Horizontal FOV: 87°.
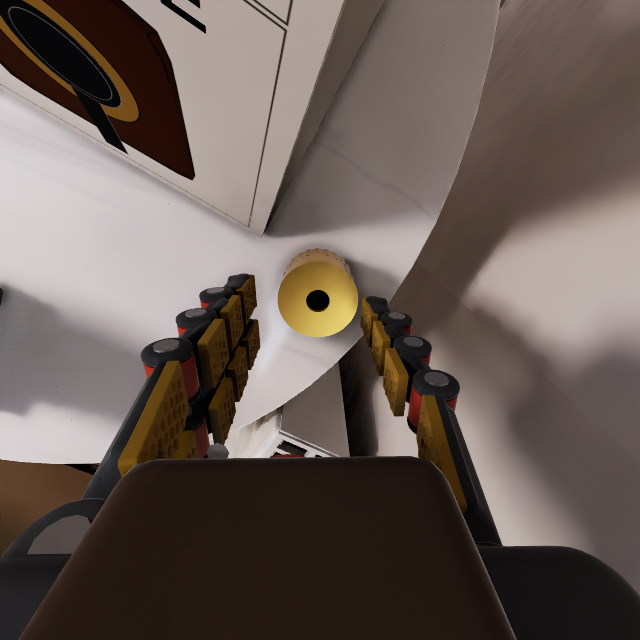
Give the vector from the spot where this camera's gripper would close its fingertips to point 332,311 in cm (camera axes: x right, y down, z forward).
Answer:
(1.3, -0.9, 2.4)

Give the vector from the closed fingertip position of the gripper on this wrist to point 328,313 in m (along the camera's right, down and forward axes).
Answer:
(0.011, -0.007, 0.024)

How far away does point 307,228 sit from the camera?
0.206 m

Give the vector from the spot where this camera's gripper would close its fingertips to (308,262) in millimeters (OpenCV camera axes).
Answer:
(-1, -35, 12)

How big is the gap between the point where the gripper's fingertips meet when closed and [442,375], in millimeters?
76

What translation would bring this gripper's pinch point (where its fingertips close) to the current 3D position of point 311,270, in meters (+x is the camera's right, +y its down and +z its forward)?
(0.001, -0.031, 0.014)

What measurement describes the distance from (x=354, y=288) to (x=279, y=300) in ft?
0.141

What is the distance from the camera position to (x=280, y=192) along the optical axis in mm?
194

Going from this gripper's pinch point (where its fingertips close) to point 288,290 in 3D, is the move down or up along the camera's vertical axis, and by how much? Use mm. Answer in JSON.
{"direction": "up", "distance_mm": 20}

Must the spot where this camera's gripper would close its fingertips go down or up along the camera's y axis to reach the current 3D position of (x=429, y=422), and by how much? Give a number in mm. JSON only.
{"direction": "down", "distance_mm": 25}

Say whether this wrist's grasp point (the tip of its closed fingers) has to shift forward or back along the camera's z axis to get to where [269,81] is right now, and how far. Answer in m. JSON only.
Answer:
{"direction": "back", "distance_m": 0.086}

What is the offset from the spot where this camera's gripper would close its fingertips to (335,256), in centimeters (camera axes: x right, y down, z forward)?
(1.5, -4.2, 3.3)

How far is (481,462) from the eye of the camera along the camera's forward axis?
19.8 centimetres

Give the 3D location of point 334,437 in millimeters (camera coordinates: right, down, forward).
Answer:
(13, 102, 288)

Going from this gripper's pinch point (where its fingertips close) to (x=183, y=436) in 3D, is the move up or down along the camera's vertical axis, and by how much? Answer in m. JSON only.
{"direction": "down", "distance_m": 0.033}

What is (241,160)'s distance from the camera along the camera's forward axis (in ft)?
0.412

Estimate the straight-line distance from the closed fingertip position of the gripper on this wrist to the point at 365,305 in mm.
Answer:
32

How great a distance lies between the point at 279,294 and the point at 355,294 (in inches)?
1.69

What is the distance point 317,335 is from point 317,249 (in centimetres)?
5.4

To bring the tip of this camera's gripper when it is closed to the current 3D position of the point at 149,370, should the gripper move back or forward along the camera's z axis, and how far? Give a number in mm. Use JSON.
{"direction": "back", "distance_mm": 70}
